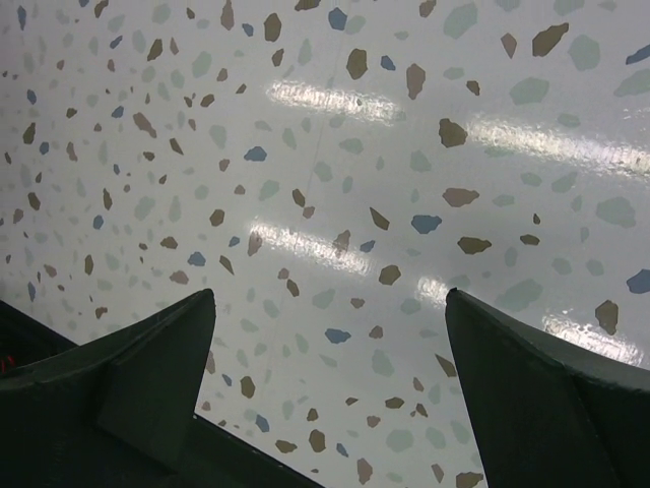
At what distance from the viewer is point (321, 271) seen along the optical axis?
0.943 ft

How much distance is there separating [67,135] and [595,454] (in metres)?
0.451

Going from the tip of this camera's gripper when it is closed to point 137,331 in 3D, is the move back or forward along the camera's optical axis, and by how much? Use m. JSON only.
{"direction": "back", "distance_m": 0.051}

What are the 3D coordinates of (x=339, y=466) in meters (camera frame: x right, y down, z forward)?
(0.005, 0.164, 0.302)

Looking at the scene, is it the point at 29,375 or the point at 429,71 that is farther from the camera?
the point at 429,71

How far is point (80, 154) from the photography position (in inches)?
14.62

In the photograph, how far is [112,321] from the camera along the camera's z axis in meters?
0.383

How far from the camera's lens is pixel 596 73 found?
0.686 feet

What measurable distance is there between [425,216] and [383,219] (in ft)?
0.090

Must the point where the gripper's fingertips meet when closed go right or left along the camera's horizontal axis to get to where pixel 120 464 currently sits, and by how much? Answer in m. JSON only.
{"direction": "left", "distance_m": 0.043}

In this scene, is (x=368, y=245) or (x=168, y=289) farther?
(x=168, y=289)

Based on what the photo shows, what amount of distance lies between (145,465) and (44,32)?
0.438 metres

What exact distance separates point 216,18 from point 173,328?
27.2 centimetres

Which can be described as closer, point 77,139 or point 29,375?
point 29,375

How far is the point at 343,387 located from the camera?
0.960ft

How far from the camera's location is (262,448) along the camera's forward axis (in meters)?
0.329

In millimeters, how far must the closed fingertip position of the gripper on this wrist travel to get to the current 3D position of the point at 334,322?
143

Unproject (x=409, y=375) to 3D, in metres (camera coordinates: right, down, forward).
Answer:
(0.052, 0.085, 0.271)

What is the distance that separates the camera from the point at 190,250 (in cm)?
33.3

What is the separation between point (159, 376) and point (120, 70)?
0.332 m

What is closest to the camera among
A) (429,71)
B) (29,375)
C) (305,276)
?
(29,375)

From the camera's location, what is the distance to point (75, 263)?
0.394 meters

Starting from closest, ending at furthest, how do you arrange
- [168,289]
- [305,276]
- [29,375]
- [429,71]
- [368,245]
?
[29,375], [429,71], [368,245], [305,276], [168,289]

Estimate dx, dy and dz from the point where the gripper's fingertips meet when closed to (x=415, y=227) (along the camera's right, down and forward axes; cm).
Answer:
(5.5, -3.3, 10.8)

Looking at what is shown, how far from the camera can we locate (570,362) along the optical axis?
7.9cm

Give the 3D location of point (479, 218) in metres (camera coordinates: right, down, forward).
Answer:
(0.089, -0.019, 0.241)

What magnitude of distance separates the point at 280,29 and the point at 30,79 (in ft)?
0.922
